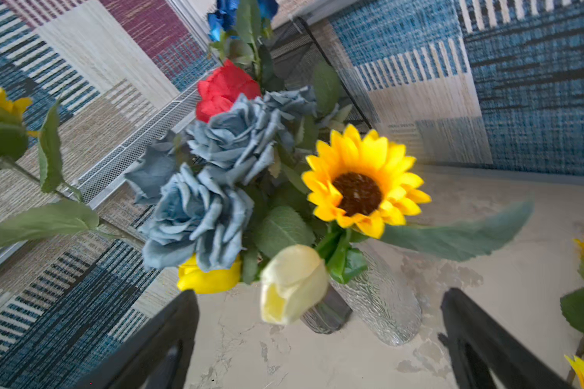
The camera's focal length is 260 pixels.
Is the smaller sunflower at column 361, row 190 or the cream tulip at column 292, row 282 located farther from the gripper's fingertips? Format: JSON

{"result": "smaller sunflower"}

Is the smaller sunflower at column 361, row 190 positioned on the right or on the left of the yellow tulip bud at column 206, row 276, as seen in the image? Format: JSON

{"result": "right"}

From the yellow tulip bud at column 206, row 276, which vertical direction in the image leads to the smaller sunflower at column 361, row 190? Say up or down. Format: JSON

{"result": "up"}

